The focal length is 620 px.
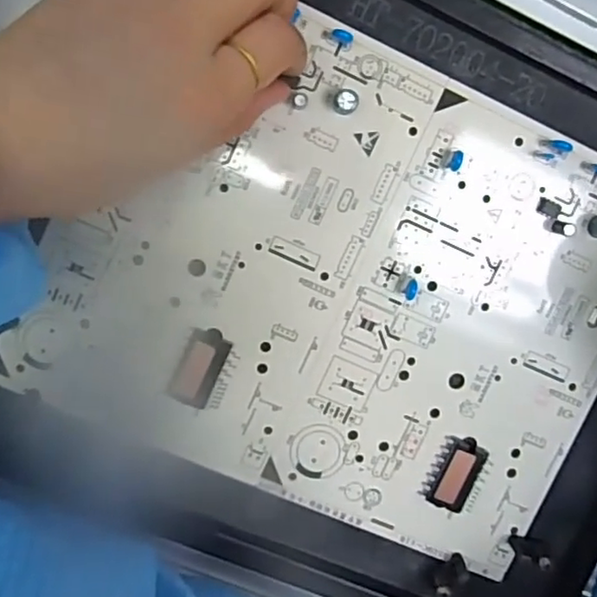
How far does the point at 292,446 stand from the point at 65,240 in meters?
0.139

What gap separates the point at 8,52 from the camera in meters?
0.193

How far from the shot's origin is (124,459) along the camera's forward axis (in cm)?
30.6

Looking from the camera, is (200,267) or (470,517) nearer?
(200,267)

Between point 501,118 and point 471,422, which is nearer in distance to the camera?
point 501,118

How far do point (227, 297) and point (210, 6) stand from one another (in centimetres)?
12.9

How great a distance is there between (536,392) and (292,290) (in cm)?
12.8

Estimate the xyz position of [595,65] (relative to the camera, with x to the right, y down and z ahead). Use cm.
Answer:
(13.4, -10.4, 26.0)

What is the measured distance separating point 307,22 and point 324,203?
0.257 ft

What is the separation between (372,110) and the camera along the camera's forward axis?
10.42 inches

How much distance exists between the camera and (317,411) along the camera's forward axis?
296mm

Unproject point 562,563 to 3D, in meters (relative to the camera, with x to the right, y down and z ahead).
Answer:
(0.131, 0.130, 0.316)

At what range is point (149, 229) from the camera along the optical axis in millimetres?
276

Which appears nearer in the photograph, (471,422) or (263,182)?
(263,182)

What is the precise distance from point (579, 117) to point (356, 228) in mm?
115

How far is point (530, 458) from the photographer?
30.5 centimetres

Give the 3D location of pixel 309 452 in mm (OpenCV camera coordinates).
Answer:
(6, 71, 301)

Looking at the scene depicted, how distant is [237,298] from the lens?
283 millimetres

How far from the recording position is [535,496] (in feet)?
1.016

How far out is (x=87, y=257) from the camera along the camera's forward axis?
27.8 centimetres

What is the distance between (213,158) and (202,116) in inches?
2.92
